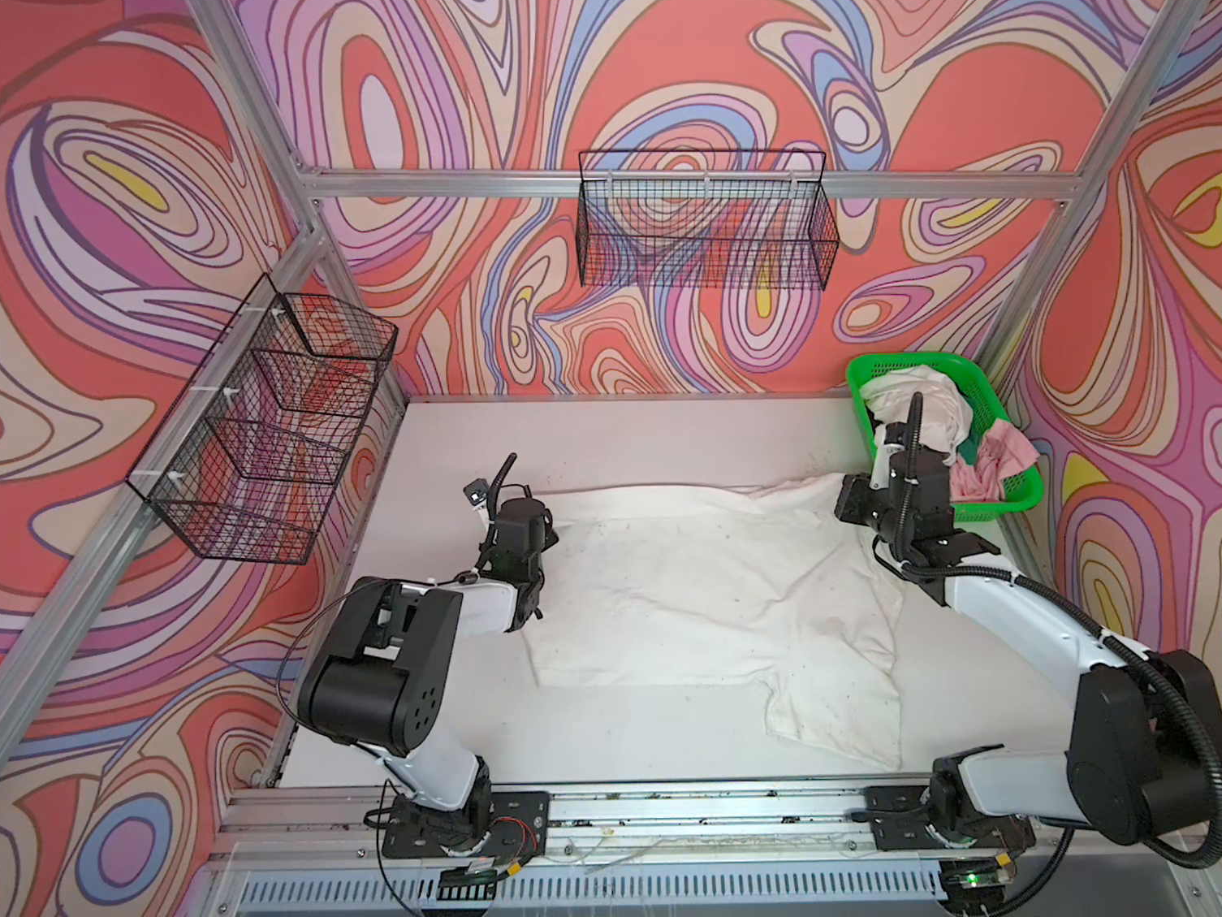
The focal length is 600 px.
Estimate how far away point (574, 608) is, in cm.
94.3
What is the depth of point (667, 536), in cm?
103.0
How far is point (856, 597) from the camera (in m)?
0.944
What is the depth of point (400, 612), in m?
0.530
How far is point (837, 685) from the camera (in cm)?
86.2
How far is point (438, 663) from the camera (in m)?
0.494
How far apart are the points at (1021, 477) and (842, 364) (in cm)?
37.8
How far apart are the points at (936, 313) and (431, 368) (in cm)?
100.7
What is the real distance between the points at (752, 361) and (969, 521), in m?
0.508
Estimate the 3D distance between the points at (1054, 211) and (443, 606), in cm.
109.3
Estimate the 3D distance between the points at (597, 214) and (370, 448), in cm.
63.4
